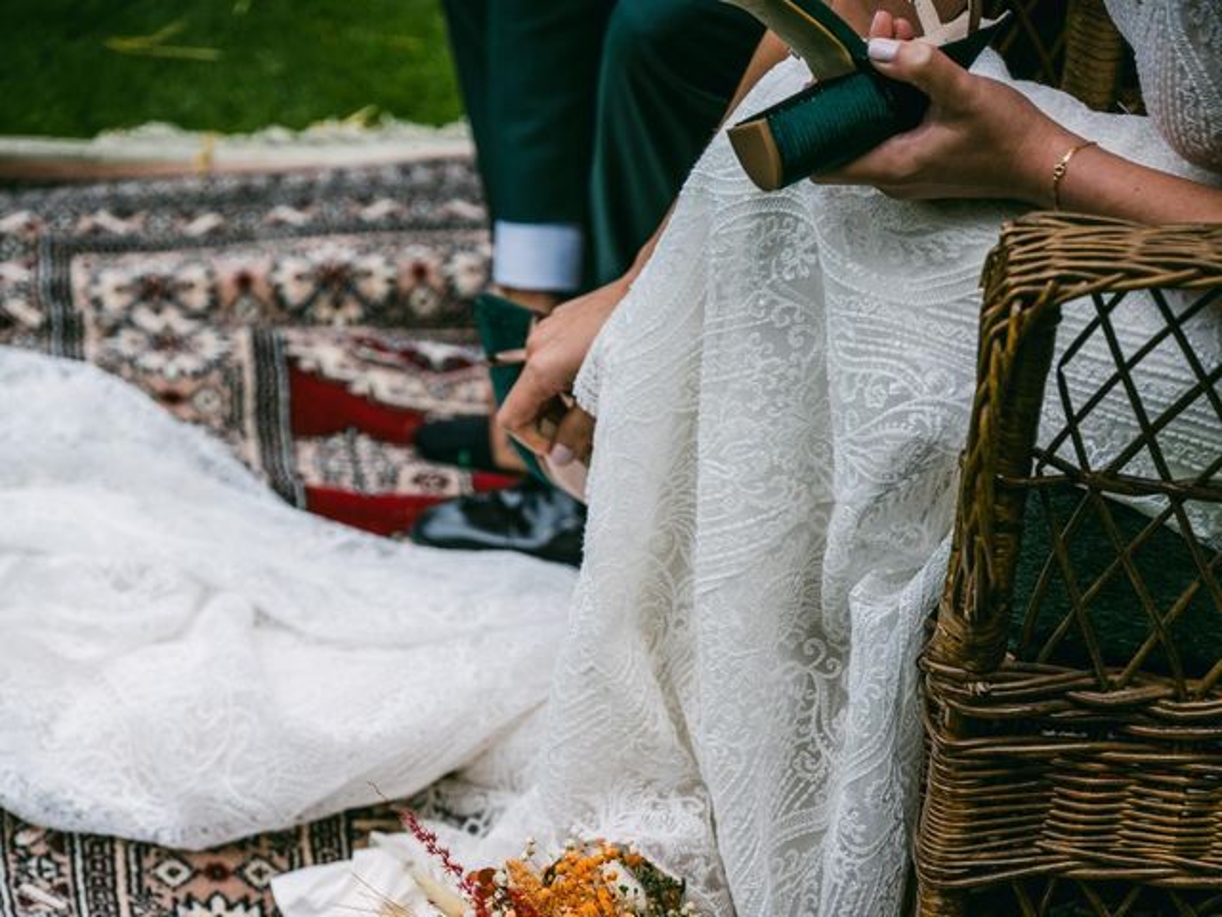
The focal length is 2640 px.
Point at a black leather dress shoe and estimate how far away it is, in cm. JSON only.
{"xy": [508, 522], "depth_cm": 283.4}
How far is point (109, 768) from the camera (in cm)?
239.1
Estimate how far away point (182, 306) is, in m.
3.228
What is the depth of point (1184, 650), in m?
1.892
